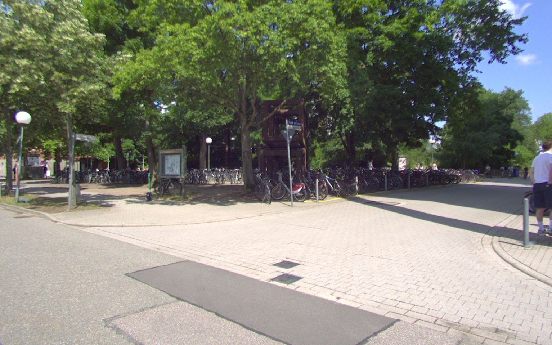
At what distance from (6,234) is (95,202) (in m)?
7.84

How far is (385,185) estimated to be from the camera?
740 inches

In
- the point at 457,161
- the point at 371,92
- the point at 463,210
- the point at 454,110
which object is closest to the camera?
the point at 463,210

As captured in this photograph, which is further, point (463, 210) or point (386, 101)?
point (386, 101)

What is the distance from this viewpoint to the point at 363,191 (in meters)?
16.4

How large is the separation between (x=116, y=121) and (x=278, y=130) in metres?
9.90

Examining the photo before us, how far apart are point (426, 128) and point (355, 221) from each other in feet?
42.1

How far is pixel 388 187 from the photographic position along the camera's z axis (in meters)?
19.0

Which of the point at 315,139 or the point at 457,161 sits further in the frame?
the point at 457,161

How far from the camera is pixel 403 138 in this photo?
19.1m

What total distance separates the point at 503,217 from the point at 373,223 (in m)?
4.03

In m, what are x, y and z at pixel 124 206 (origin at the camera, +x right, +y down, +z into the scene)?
(-6.07, 1.31, 14.32)

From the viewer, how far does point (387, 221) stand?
977cm

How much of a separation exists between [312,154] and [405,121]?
9.71 metres

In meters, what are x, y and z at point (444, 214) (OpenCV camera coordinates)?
(5.14, 1.23, 11.13)

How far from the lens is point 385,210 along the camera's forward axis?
11877 mm

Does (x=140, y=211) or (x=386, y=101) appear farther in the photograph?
(x=386, y=101)

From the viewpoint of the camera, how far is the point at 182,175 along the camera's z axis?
15.3 metres

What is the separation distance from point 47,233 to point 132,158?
4328 cm

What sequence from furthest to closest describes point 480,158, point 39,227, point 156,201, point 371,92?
point 480,158, point 156,201, point 371,92, point 39,227

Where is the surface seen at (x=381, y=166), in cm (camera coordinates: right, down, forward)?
(1435, -79, 4928)

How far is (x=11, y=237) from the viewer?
27.1 ft

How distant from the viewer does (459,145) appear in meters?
48.1
